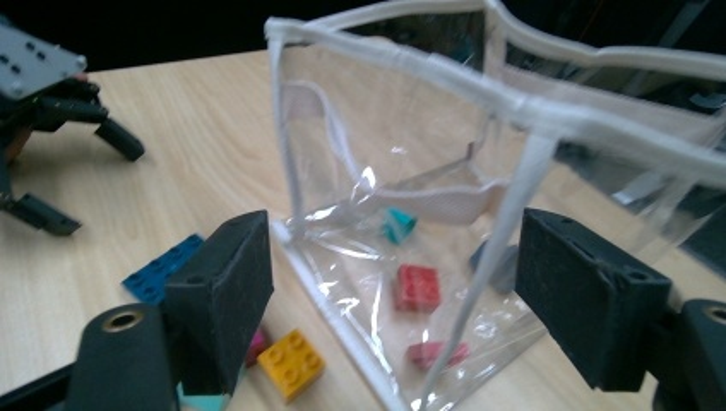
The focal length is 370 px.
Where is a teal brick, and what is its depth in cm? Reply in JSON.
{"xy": [396, 225], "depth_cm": 33.3}
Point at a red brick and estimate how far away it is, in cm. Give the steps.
Pixel: (418, 286)
Edge pixels: (416, 266), (416, 312)
Size in the image = 312 − 266 = 46 px
True size ≈ 3.6 cm
Distance from the camera = focal length × true size ÷ size in the image = 370 × 3.6 ÷ 46 = 29.0 cm
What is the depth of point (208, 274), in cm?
6.7
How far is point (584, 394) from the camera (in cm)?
27.4
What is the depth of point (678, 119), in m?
0.251
